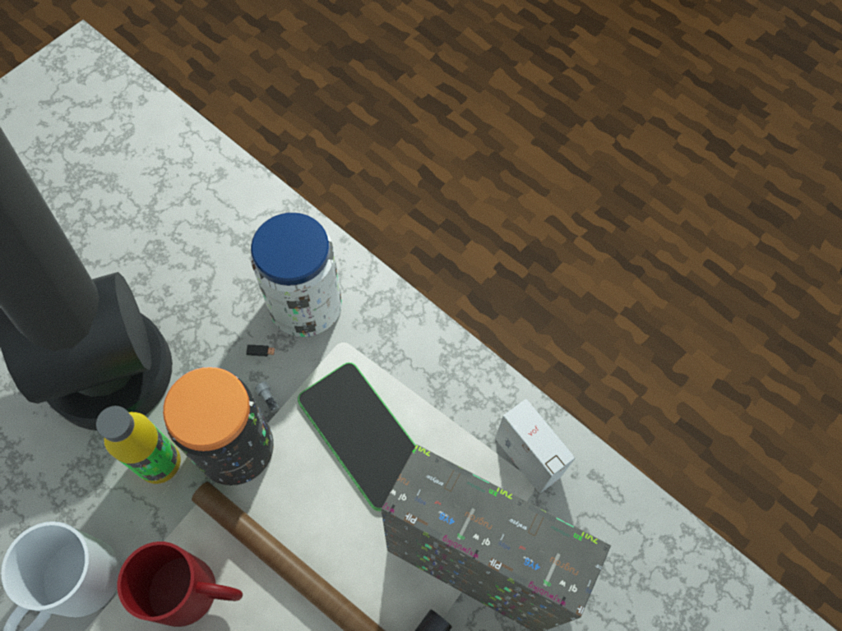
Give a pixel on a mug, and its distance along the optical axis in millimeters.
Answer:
(168, 584), 823 millimeters

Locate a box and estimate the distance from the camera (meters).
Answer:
(490, 543), 0.629 meters

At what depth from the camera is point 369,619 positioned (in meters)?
0.799

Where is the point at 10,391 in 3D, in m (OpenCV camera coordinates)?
(-0.452, 0.084, 0.909)

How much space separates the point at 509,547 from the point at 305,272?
0.339m

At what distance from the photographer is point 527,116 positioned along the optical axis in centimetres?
206.6

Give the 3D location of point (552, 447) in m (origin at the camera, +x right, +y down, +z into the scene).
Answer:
(0.128, 0.129, 0.806)

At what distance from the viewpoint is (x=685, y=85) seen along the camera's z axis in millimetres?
2112

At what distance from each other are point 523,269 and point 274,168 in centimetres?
64.7

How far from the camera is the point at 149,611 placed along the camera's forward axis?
792mm

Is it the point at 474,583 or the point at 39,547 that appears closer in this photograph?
the point at 474,583

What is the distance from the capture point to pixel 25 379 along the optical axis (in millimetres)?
777

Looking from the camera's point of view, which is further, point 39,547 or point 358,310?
point 358,310

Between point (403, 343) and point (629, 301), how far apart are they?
3.434 ft

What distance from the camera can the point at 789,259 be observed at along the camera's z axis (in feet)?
6.275

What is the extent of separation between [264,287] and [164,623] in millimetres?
331

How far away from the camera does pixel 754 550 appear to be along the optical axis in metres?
1.644

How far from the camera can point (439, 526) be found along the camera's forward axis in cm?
63.4
